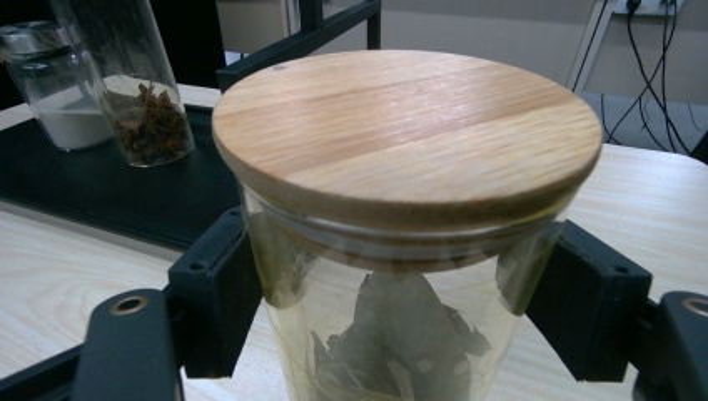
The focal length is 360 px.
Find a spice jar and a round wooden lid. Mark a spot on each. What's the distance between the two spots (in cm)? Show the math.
Spice jar: pixel (409, 156), depth: about 4.5 cm
Round wooden lid: pixel (386, 139), depth: about 4.8 cm
Offset in the image plane: about 0.4 cm
Depth offset = 4.8 - 4.5 = 0.3 cm
Total distance = sqrt(offset in the image plane^2 + depth offset^2) = sqrt(0.4^2 + 0.3^2) = 0.5 cm
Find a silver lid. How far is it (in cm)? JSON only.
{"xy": [27, 37], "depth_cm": 29.9}
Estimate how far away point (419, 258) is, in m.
0.044
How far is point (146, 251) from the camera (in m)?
0.258
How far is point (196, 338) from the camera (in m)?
0.064
